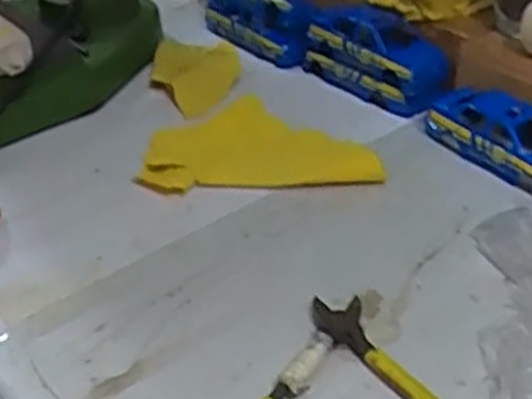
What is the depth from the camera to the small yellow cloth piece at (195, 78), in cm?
73.5
